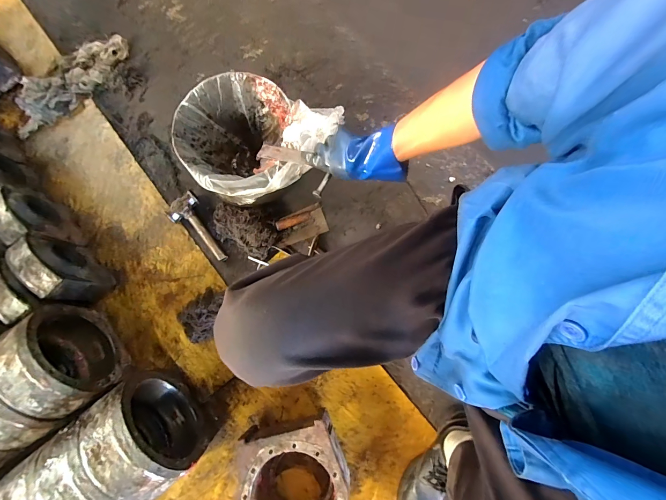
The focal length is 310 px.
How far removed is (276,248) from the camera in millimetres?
822

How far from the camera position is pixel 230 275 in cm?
82.9

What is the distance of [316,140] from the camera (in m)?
0.690

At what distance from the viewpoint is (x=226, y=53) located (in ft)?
3.251

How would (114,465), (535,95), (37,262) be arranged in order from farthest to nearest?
(37,262) → (114,465) → (535,95)

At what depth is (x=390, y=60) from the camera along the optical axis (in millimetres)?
1005

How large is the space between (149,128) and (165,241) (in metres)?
0.365

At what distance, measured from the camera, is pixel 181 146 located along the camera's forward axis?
0.727 m

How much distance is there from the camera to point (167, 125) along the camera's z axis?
36.15 inches

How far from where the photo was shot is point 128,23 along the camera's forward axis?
3.379 feet

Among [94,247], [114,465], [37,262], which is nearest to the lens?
[114,465]

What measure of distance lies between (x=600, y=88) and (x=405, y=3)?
1439mm

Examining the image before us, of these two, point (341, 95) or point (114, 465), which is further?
point (341, 95)

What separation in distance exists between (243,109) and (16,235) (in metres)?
0.591

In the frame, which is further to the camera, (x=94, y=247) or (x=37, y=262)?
(x=94, y=247)

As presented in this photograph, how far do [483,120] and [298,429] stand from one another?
0.656m

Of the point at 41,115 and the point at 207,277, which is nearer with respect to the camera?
the point at 207,277

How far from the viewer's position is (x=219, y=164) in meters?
0.840

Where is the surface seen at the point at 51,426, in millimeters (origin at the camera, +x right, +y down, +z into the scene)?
(-567, 355, 620)

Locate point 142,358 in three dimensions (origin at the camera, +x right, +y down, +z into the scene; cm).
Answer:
(-49.5, 28.2, 80.1)

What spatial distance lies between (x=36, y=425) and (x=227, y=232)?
1.756 ft

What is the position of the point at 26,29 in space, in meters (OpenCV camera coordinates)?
(-1.012, -0.725, 1.016)

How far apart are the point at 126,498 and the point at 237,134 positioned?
0.823 metres
